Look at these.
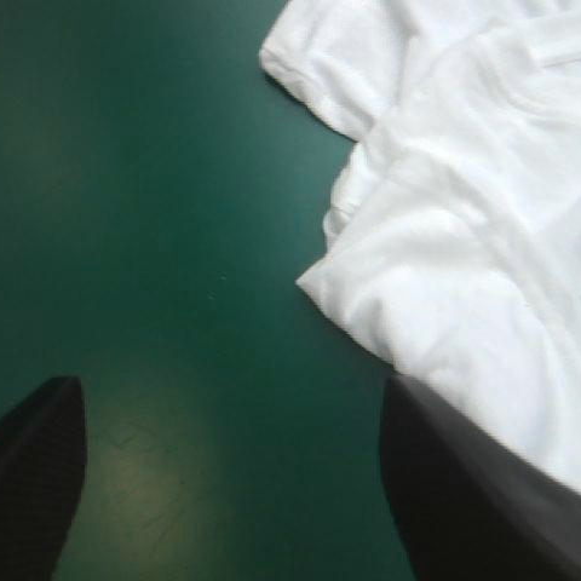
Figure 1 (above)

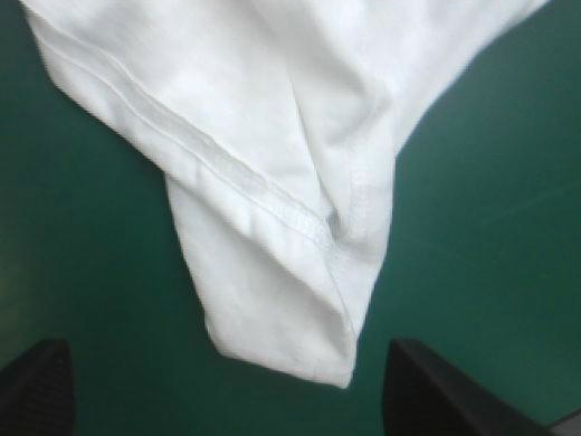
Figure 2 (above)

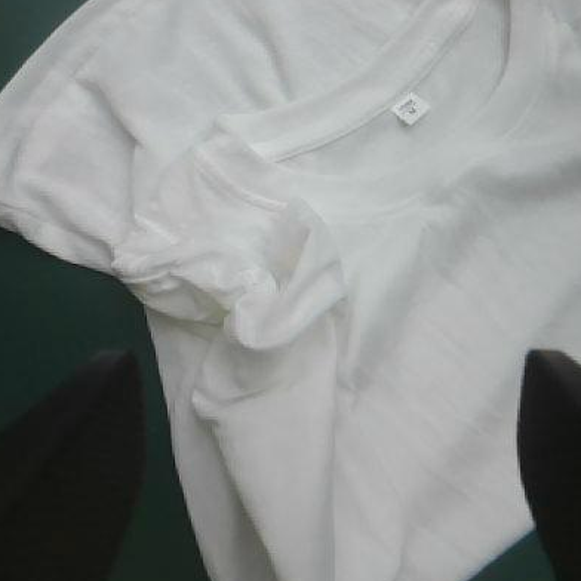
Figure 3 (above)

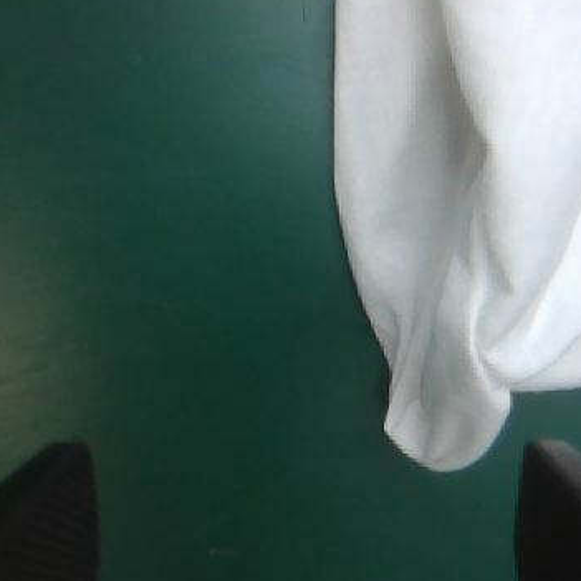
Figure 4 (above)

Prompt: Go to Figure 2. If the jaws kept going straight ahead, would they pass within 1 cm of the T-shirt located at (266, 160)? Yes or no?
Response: No.

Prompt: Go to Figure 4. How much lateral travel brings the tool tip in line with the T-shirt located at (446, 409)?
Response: Right 3.4 cm.

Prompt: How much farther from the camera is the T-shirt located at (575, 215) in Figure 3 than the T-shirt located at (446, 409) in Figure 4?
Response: 16.0 cm.

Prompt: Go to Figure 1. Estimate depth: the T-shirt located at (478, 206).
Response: About 29.5 cm.

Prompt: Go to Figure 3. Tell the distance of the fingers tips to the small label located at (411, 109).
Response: About 26.3 cm.

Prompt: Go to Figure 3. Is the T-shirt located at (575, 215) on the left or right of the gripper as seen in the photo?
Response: Right.

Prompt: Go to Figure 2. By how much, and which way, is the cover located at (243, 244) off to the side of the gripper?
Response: Right 0.5 cm.

